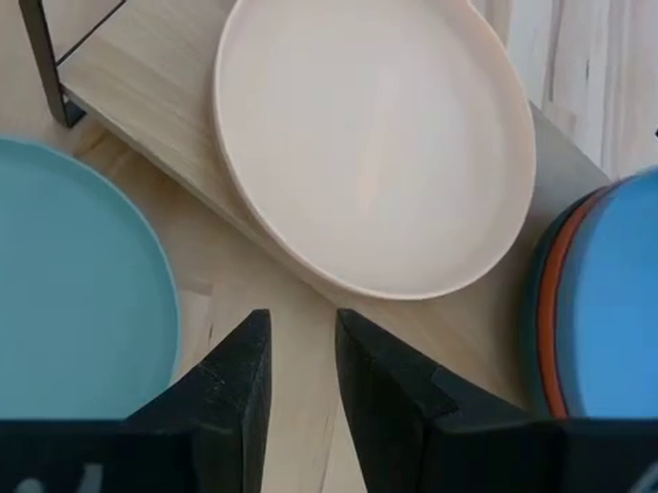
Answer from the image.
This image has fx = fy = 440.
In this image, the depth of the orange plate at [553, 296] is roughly 0.225 m.
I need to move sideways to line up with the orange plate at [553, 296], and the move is 0.135 m right.
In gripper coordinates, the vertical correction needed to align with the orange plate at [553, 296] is 0.047 m down.
